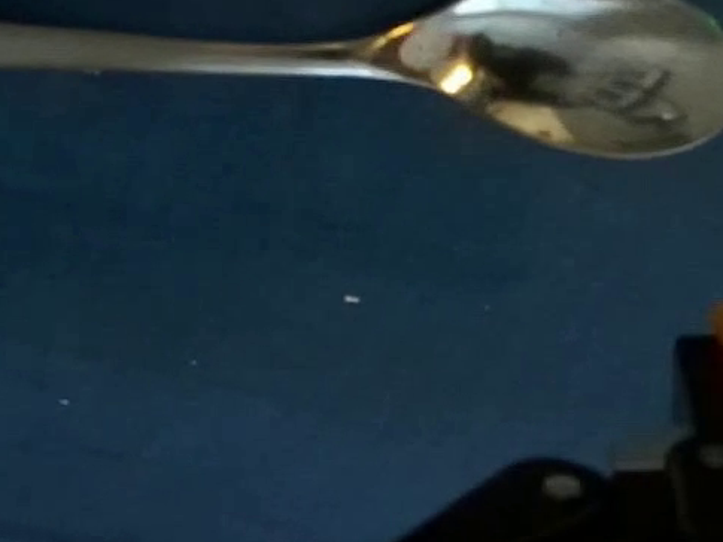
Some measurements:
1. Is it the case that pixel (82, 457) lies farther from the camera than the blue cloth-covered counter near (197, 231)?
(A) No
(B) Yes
B
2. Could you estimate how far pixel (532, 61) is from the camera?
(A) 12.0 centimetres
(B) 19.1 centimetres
B
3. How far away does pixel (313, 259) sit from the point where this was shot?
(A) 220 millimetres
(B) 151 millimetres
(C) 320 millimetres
A
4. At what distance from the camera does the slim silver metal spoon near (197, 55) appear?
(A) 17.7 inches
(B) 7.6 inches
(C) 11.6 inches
B
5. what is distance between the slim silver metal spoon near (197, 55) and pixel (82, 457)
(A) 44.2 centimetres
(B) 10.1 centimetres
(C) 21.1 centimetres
B
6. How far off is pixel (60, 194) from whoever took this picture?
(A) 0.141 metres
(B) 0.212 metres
B
